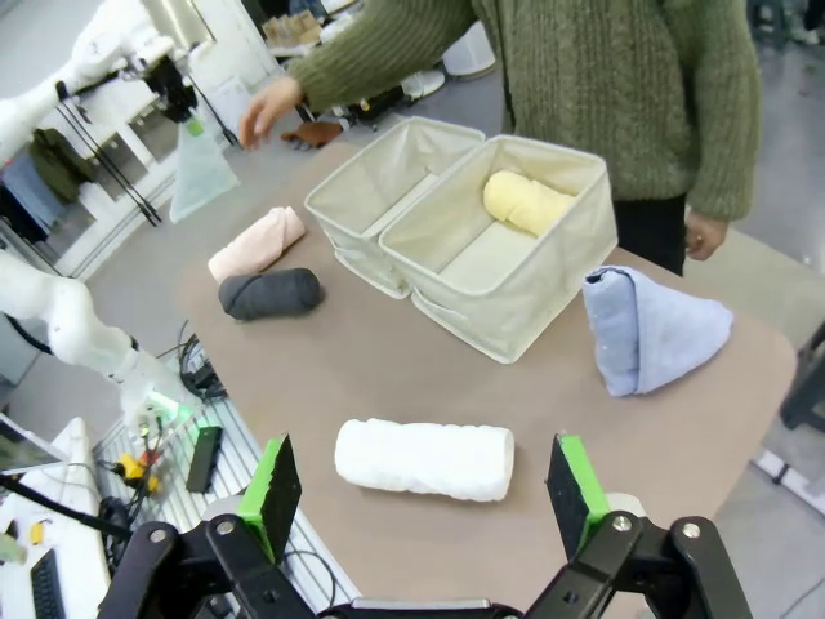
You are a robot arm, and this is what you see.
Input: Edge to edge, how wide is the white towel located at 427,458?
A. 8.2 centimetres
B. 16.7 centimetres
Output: A
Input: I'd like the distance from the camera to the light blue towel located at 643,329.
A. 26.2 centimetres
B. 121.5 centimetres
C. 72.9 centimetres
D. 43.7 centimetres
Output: D
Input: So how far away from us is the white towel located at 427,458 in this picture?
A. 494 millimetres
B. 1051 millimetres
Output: A
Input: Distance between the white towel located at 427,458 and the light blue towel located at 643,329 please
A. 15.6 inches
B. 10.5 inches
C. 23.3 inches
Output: B
